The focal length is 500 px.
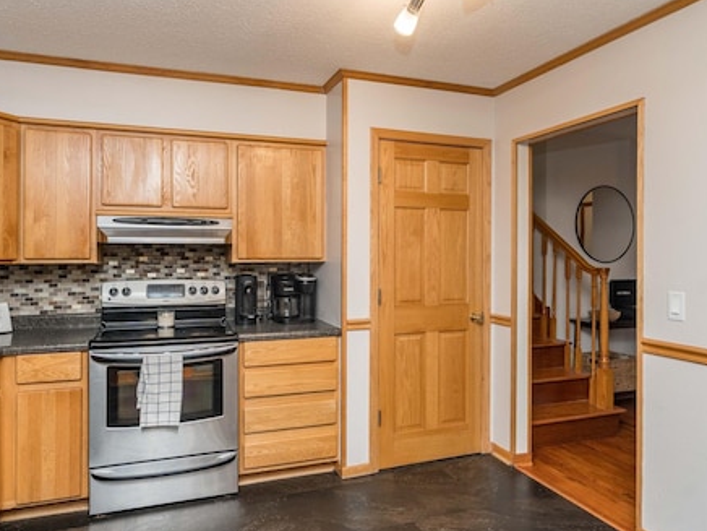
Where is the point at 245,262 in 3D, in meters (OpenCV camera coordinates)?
(-0.72, -0.02, 3.26)

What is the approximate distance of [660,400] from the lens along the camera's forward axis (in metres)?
2.36

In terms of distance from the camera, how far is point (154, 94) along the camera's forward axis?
9.99 ft

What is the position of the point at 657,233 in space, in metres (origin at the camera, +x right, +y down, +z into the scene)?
(1.39, -0.15, 2.36)

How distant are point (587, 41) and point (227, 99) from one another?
7.02 feet

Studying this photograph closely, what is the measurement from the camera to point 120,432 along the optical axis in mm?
2611

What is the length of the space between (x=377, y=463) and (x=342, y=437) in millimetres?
288

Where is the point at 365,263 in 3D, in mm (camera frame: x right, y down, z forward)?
(70, -13, 3132)

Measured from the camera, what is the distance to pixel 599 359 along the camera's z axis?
4.28 meters

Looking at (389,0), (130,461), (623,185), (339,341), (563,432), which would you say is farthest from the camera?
(623,185)

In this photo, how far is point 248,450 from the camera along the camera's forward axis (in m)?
2.92

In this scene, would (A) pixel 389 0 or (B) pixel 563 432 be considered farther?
(B) pixel 563 432

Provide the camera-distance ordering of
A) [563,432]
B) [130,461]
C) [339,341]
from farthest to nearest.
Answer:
[563,432]
[339,341]
[130,461]

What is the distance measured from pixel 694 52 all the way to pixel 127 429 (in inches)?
127

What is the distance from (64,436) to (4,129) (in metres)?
1.68

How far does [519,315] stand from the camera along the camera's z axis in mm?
3323

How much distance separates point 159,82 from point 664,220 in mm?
2890

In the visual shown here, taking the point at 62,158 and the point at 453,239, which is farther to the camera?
the point at 453,239

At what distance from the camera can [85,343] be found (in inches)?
102

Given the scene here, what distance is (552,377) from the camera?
405 centimetres

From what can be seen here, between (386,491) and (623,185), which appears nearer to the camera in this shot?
(386,491)

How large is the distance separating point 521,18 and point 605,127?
235 centimetres

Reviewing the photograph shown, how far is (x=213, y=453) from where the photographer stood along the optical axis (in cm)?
279
